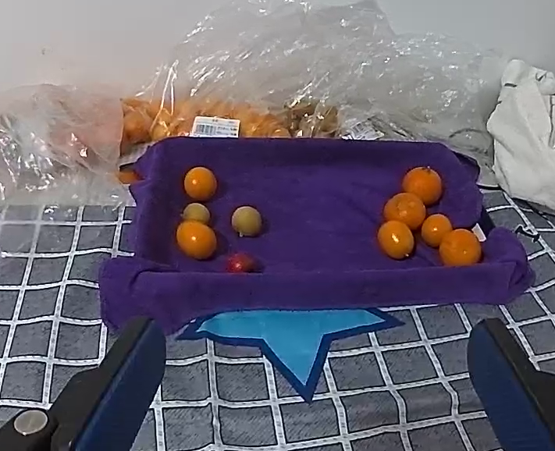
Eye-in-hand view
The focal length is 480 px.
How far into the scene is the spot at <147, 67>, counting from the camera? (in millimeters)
608 millimeters from the camera.

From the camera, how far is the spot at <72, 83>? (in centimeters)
Somewhere near 60.4 centimeters.

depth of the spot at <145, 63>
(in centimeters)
60.5 centimeters.

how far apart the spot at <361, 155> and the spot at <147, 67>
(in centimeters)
It's about 31.2 centimeters.

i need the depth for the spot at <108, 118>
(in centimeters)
Close to 52.3 centimeters.

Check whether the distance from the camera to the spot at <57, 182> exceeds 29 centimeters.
Yes

